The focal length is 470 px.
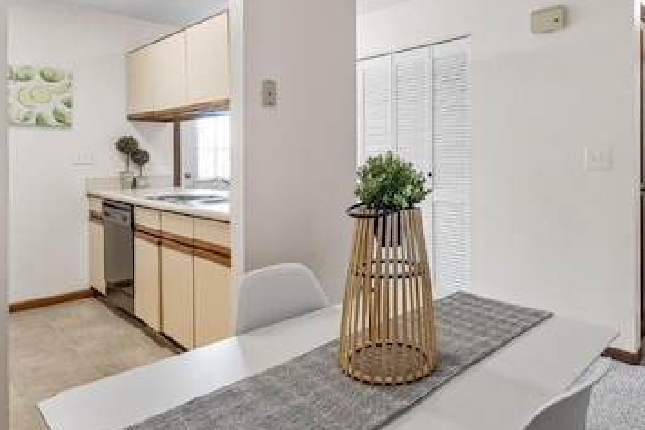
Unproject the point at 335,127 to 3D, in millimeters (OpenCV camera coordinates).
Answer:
(83, -477, 2510)

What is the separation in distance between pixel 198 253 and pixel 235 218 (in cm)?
55

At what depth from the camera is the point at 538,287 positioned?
2847 mm

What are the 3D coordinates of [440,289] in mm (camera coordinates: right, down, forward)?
(917, 549, 3568)

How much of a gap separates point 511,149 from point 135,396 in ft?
8.33

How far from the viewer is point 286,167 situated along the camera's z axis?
2.31 metres

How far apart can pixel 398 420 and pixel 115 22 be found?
14.4 feet

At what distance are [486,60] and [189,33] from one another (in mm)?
2065

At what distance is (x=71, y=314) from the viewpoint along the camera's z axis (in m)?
3.99

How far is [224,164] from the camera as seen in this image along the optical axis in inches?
185

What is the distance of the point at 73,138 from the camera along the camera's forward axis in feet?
13.9

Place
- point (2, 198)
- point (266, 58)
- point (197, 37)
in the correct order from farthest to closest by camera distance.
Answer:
point (197, 37), point (266, 58), point (2, 198)

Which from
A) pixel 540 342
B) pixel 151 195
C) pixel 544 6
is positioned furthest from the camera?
pixel 151 195

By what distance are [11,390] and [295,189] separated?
5.91 ft

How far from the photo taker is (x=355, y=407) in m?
1.00

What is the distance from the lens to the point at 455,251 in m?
3.43

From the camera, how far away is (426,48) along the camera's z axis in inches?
135

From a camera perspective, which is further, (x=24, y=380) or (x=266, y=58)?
(x=24, y=380)

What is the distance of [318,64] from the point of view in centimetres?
240

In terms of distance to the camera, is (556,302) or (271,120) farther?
(556,302)

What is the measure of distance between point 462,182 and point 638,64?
138 cm

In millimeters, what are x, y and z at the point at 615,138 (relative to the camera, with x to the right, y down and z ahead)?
(1631, -421, 2371)

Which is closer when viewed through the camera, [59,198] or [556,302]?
[556,302]
